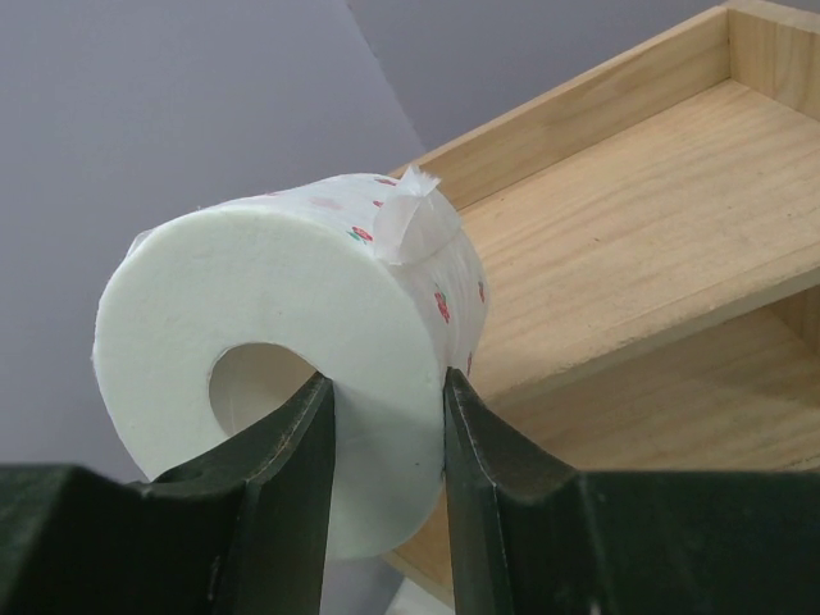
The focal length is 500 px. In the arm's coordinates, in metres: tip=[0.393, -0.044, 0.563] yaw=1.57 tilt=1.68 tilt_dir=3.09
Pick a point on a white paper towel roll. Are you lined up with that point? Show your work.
White paper towel roll: pixel (244, 295)
Spot straight below the gripper: (391, 376)
Offset right in the picture ≈ -0.020 m
Offset up in the picture ≈ 0.000 m
Picture right, in the arm's axes = (cos(yaw), sin(yaw)) = (cos(1.57), sin(1.57)) = (0.001, 1.000)
Picture up, in the arm's axes = (-sin(yaw), cos(yaw)) = (-1.000, 0.001)
Move = offset right · picture right + offset up · picture up = -0.020 · (0.001, 1.000) + 0.000 · (-1.000, 0.001) = (0.000, -0.020) m
New position = tip + move = (0.393, -0.044) + (0.000, -0.020) = (0.393, -0.064) m
Distance to move = √(0.000² + (-0.020)²) = 0.02000 m
Lined up (within 0.02 m)? 0.02000 ≥ 0.02, so no
